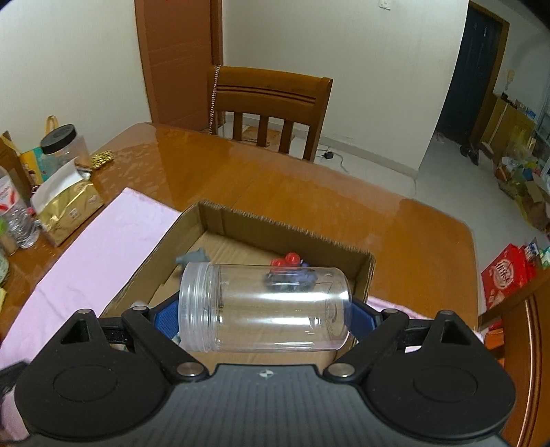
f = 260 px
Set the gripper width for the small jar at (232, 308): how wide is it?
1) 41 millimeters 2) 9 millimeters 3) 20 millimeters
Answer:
1
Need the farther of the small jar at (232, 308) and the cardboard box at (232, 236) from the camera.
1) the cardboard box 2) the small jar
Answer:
1
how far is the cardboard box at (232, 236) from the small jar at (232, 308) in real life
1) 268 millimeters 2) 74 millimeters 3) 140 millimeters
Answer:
1
